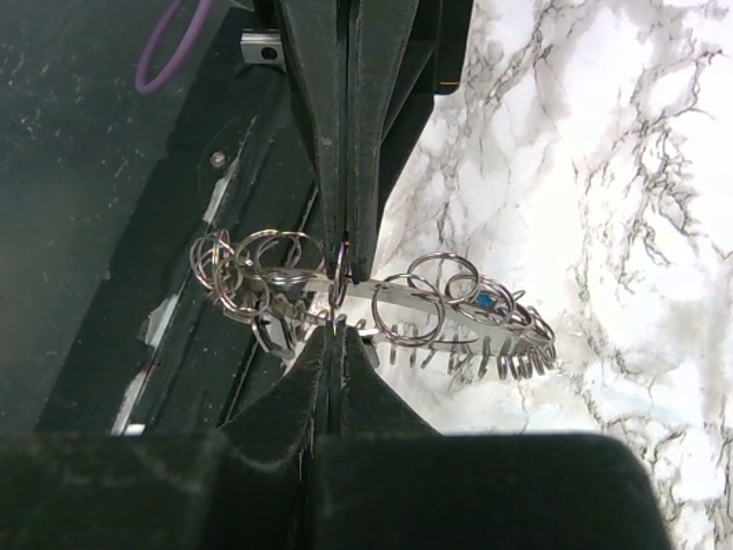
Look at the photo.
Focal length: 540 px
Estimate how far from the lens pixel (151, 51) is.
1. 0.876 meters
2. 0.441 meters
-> 2. 0.441 meters
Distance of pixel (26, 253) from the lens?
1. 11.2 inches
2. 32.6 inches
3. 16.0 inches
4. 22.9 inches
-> 3. 16.0 inches
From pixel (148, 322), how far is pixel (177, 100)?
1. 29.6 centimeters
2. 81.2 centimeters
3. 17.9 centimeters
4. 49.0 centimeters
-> 3. 17.9 centimeters
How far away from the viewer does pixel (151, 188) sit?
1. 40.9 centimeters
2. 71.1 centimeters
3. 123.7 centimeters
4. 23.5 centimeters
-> 1. 40.9 centimeters
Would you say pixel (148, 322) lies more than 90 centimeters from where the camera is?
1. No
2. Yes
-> 1. No
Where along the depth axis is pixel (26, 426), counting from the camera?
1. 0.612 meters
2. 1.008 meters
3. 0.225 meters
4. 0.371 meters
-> 4. 0.371 meters
